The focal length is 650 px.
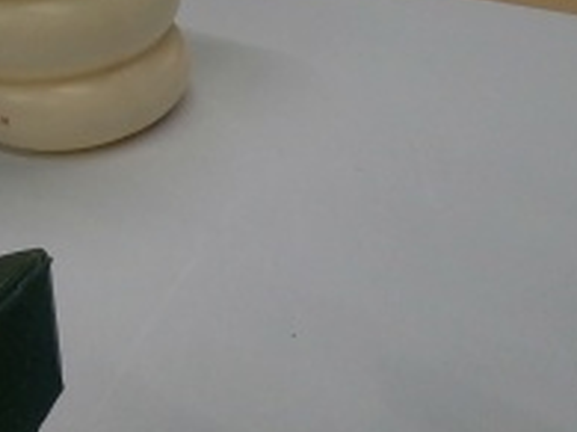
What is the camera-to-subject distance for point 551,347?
18.1cm

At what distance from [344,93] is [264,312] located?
5.46 inches

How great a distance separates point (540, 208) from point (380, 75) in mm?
113

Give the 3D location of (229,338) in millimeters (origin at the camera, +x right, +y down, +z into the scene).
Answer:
(-17, 36, 186)

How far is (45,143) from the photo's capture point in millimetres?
254

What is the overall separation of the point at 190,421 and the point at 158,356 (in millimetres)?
25

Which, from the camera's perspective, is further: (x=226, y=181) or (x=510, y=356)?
(x=226, y=181)

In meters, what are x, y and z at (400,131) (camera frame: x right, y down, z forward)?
(0.047, -0.035, 0.272)

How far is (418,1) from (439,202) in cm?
19.1

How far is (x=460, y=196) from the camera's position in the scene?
0.776ft

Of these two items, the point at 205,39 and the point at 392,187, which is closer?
the point at 392,187

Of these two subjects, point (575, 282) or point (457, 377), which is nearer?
point (457, 377)

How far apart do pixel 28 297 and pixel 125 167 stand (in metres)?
0.176

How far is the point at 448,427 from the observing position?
16.1cm

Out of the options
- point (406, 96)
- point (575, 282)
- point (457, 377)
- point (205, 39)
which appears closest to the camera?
point (457, 377)

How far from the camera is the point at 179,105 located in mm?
295

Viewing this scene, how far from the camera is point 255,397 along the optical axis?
17.0 centimetres

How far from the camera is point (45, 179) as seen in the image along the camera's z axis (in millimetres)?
252

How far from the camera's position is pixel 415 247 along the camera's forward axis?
0.216 meters

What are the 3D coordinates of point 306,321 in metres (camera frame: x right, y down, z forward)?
(0.005, 0.032, 0.191)

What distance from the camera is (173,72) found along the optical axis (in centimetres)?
27.2

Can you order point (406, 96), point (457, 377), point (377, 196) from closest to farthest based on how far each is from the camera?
point (457, 377)
point (377, 196)
point (406, 96)
